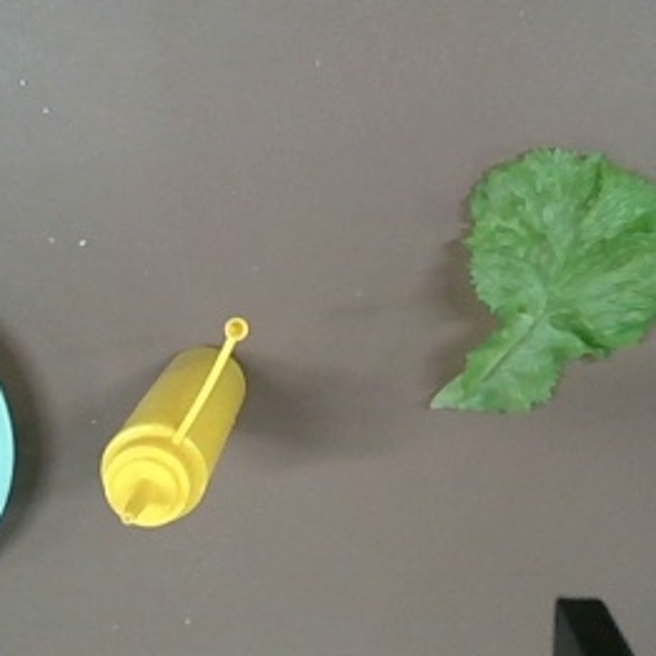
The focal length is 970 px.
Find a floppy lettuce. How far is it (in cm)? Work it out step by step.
Pixel: (559, 271)
Edge pixels: (539, 405), (586, 153)
Size in pixels = √((586 - 539)² + (405 - 153)²) = 256 px
Actual size ≈ 14.4 cm
Distance from the camera = focal length × actual size / size in pixels = 970 × 14.4 / 256 = 54.6 cm
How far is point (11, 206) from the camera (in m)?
0.554
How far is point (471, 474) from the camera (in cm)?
57.2
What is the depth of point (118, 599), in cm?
59.5
